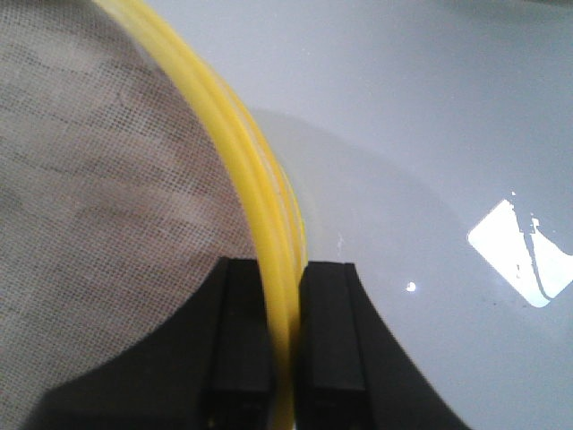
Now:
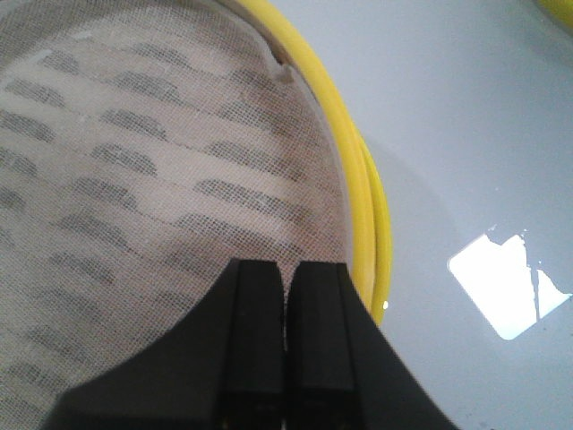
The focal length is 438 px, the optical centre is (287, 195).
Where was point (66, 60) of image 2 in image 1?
out of view
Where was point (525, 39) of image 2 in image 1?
out of view
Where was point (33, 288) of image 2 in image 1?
out of view
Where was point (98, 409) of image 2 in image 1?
on the gripper
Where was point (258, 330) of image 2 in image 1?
on the gripper
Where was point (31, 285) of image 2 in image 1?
out of view
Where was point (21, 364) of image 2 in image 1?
out of view
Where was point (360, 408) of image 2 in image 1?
on the gripper
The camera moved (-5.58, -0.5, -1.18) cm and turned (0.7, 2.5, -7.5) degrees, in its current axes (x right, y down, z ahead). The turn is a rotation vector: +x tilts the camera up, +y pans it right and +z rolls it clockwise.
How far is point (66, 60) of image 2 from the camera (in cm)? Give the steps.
Match in image 1: out of view, so can't triangulate
Depth by eye ≈ 21.5 cm
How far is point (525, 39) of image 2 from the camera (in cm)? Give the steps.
Match in image 1: out of view, so can't triangulate
Depth by eye ≈ 26.6 cm
